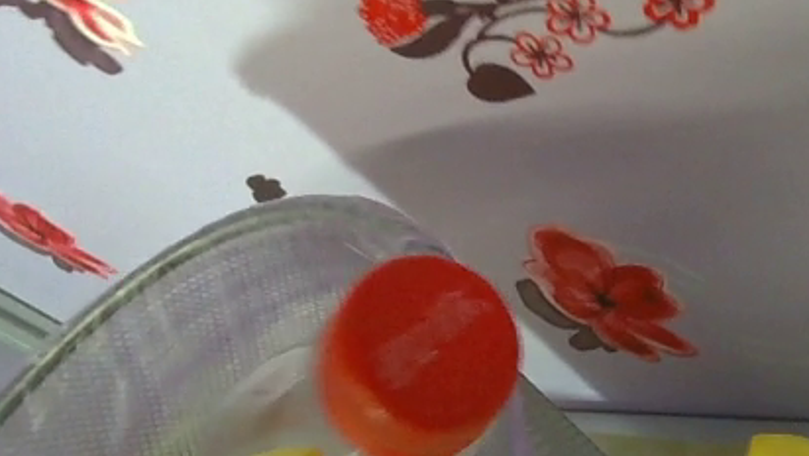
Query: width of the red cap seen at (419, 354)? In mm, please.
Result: 28 millimeters.
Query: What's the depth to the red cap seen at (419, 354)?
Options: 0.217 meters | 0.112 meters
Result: 0.112 meters
